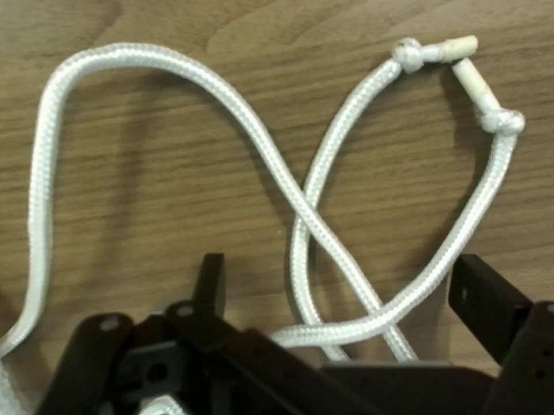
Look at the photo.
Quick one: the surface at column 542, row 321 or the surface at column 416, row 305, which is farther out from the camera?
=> The surface at column 416, row 305.
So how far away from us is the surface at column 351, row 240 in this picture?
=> Somewhere near 0.166m.
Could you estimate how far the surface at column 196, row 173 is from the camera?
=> It's roughly 0.155m from the lens.
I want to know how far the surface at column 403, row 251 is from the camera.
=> About 0.169m from the camera.
